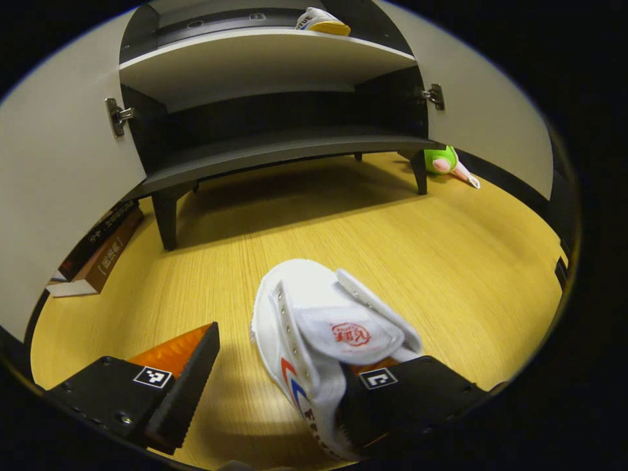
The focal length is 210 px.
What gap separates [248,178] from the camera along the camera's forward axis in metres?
0.501

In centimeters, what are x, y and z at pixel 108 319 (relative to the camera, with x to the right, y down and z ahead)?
(-25.7, 12.7, 14.7)

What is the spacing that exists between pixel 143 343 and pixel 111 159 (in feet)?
0.730

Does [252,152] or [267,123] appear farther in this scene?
[267,123]

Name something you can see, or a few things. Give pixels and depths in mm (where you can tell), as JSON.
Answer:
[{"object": "white shoe", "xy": [328, 340]}, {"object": "green toy", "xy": [446, 162]}, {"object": "wooden floor", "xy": [446, 261], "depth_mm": 221}]

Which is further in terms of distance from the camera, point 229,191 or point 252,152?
point 229,191

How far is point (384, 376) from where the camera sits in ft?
0.229

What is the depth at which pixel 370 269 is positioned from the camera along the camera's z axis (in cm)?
22.5

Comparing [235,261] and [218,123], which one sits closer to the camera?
[235,261]

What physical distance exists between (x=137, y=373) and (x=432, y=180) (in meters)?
0.578

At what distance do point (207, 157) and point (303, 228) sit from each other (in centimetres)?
17.5

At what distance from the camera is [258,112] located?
1.285 ft

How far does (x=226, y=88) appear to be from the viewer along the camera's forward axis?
0.323 meters

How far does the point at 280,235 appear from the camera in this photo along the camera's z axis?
0.948ft

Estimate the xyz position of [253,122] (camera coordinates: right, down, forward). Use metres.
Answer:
(-0.126, -0.299, 0.402)

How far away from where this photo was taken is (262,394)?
0.115m

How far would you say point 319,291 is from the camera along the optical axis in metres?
0.163

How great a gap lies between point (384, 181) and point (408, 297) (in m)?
0.316
